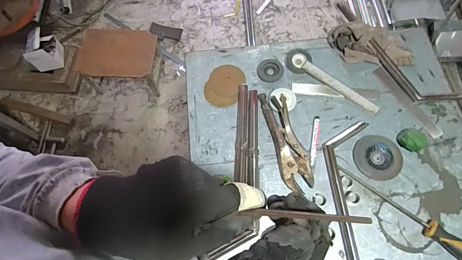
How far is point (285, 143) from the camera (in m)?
0.577
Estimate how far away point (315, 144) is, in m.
0.586
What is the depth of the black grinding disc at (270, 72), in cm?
65.4
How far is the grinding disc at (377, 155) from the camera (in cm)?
57.7
